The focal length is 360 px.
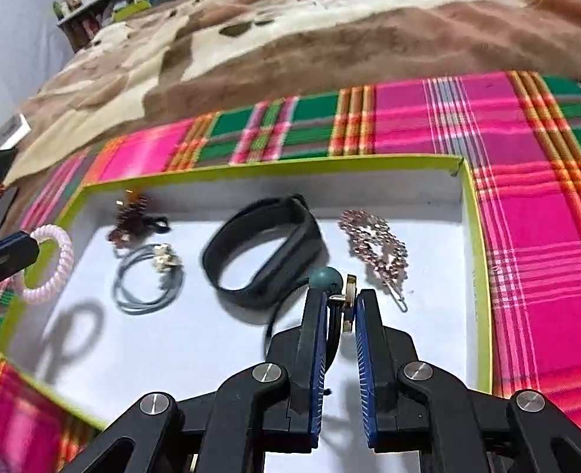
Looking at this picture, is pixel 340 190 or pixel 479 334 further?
pixel 340 190

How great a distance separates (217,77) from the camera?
53.8 centimetres

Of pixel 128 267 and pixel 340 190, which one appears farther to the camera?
pixel 128 267

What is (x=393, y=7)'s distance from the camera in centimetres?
52.6

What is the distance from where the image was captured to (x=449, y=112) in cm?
23.1

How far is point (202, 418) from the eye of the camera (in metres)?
0.07

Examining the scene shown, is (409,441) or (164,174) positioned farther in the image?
(164,174)

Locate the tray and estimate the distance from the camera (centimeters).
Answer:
[479, 263], 12.8 centimeters

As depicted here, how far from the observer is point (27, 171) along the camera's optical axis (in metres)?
0.59

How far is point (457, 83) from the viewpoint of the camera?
0.25 metres

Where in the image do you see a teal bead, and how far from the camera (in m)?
(325, 276), 0.138 m

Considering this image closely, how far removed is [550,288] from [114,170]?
36.4 centimetres

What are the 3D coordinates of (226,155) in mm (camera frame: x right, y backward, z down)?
(-51, -277, -62)

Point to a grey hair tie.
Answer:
(148, 279)

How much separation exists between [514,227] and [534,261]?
0.02m

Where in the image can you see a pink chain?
(376, 244)

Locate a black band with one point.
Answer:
[263, 256]

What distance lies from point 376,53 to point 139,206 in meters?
0.39

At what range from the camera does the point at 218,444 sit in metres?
0.06

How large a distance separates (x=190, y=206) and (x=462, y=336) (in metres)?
0.18

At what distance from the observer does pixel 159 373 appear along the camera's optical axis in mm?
173

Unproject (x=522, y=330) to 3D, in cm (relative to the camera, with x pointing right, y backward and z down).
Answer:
(9.8, -13.0, 4.2)
